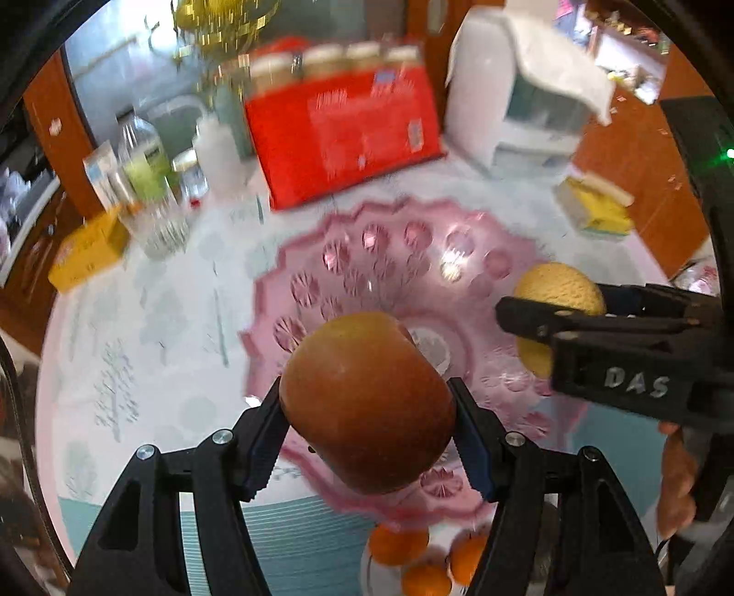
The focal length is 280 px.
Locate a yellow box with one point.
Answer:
(87,250)

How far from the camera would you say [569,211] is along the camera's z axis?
36.0cm

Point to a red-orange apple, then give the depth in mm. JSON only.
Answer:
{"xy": [367, 404], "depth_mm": 79}

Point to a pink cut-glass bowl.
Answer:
(404, 248)

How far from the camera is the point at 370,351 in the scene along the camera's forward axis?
89mm

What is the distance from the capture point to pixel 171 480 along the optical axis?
0.184 feet

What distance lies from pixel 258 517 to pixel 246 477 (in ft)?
0.589

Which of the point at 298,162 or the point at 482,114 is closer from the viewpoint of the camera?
the point at 298,162

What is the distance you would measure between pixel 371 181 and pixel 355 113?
110 mm

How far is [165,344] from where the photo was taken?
0.250m

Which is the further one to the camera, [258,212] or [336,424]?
[258,212]

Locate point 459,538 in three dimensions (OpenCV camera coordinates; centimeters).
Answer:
(7.8, 18.9, 16.8)

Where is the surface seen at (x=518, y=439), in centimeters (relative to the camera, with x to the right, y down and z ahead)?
(4.6, 3.9, 7.0)

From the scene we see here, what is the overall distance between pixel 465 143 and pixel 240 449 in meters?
0.511

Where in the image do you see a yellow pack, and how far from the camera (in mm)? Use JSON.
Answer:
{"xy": [597, 206], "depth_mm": 313}

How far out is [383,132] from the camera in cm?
32.0

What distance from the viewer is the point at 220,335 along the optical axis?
25.8 cm

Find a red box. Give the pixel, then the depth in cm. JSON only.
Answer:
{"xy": [342, 140], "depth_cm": 30.0}

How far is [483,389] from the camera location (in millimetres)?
229

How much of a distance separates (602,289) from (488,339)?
0.130 m

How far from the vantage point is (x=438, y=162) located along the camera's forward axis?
16.39 inches

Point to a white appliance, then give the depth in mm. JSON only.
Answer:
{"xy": [514, 92], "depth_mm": 255}

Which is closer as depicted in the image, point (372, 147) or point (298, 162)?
point (298, 162)
